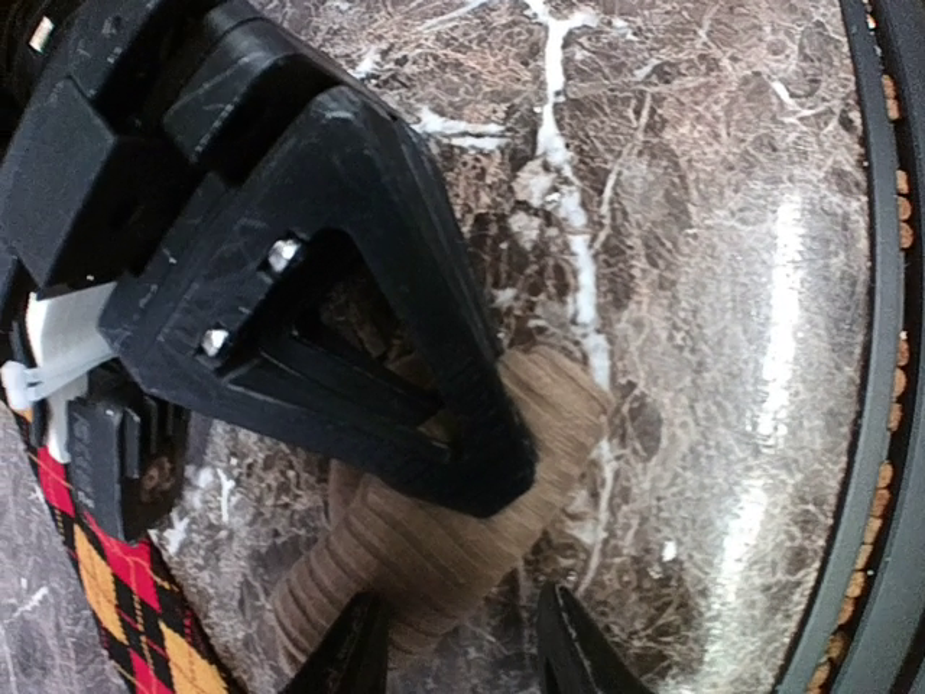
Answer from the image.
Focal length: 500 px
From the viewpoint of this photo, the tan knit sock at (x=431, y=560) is ten centimetres away.
